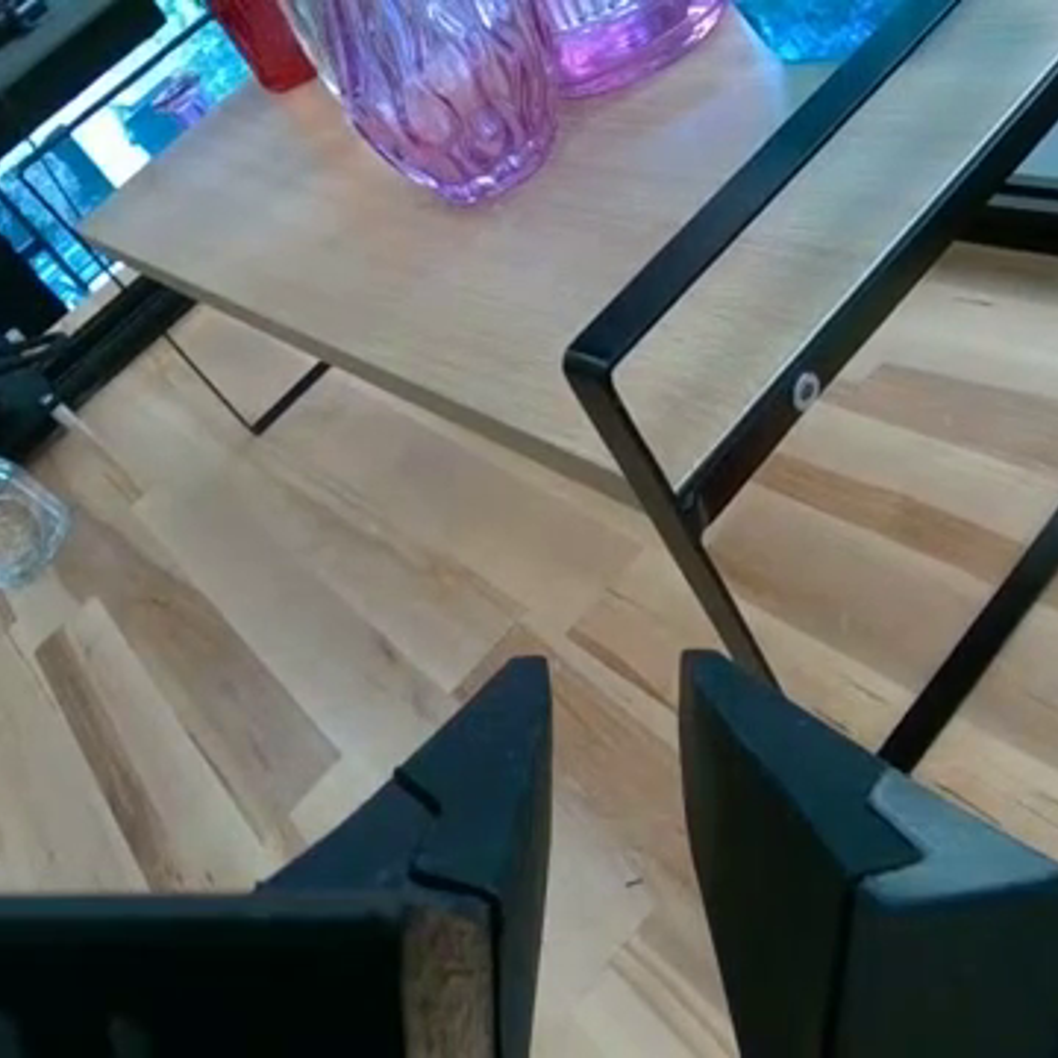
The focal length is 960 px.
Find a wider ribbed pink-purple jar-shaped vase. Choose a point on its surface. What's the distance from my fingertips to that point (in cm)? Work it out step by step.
Where the fingertips would meet: at (616, 693), depth ~ 10.9 cm
Wider ribbed pink-purple jar-shaped vase: at (436, 63), depth ~ 24.0 cm
Forward = object depth - fingertip depth = 24.0 - 10.9 = 13.1 cm
Right of the fingertips ~ -3.3 cm
Down from the fingertips ~ -13.7 cm
Total distance = sqrt(forward**2 + right**2 + down**2) = sqrt(13.1**2 + (-3.3)**2 + (-13.7)**2) = 19.2 cm
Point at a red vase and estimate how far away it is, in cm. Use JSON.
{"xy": [274, 60], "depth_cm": 43.3}
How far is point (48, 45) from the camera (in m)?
0.964
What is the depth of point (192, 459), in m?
0.567
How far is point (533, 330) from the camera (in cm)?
22.3
